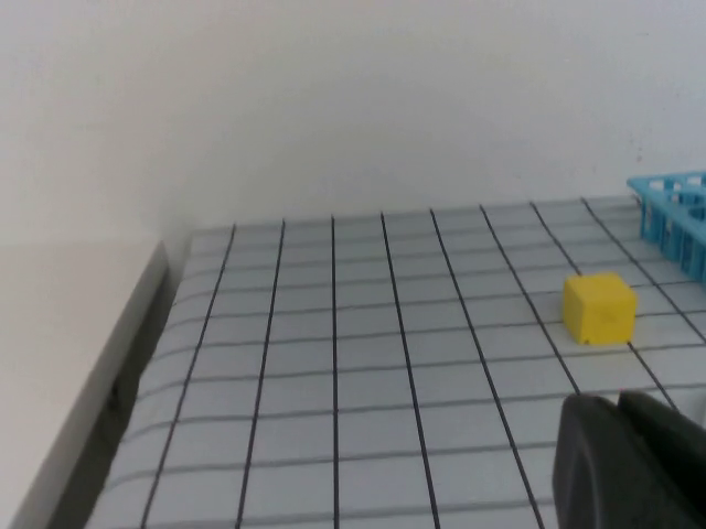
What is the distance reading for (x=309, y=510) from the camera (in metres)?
0.356

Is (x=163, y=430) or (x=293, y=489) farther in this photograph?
(x=163, y=430)

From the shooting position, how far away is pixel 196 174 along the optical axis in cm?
70.3

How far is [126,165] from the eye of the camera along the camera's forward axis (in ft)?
2.291

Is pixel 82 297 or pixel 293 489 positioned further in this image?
pixel 82 297

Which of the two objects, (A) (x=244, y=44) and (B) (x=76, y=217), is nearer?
(A) (x=244, y=44)

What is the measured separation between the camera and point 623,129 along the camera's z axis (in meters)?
0.677

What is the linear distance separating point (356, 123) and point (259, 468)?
0.394m

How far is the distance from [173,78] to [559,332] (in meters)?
0.431

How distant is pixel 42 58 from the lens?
0.647 metres

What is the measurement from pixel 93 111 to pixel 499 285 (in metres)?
0.431

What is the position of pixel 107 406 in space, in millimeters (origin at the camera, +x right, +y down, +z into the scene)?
(-223, 121, 607)

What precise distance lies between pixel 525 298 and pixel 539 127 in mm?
219

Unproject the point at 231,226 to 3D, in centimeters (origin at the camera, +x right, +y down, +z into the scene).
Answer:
(-13.4, -4.9, 72.0)

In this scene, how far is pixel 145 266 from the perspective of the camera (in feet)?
2.229

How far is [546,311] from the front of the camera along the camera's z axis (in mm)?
521

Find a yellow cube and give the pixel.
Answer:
[598, 308]

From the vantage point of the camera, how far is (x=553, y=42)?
0.636m
